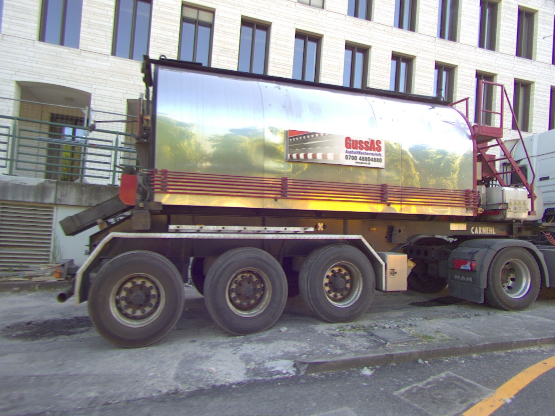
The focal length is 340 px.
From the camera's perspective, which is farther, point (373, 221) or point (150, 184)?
point (373, 221)

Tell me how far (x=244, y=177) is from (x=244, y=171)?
0.08m

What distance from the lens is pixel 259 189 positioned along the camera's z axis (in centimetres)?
447

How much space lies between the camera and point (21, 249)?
6943mm

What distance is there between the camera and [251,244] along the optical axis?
4317mm

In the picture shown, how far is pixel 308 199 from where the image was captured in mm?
4678

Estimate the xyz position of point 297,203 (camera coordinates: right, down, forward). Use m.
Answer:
(0.26, -0.06, 4.66)

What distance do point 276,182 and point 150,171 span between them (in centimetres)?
159

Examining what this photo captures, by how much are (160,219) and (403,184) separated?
3.54 m

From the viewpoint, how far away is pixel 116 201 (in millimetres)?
4484

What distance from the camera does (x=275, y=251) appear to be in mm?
4720

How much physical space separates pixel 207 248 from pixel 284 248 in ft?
3.65

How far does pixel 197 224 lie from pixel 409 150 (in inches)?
132

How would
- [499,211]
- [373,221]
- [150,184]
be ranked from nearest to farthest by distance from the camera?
[150,184]
[373,221]
[499,211]

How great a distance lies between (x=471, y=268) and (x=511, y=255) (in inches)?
28.8

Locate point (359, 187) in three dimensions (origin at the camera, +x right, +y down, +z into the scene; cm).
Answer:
(116, -28, 494)

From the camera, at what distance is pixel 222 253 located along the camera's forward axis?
164 inches

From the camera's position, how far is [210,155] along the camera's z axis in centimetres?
424

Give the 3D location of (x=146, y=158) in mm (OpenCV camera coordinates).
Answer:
(-1631, -591, 4157)

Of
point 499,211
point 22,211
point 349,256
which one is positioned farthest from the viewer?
point 22,211

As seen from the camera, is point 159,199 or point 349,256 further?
point 349,256

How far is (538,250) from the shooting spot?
6291mm

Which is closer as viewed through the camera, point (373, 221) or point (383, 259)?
point (383, 259)
